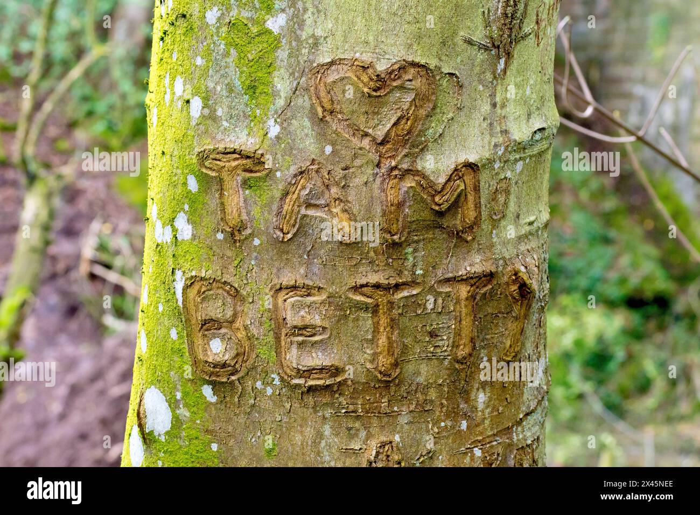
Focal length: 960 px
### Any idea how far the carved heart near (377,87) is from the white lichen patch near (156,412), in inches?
12.1 in

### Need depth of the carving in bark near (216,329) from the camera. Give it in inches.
29.0 in

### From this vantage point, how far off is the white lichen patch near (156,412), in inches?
30.0 in

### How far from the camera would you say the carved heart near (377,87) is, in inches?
27.8 in

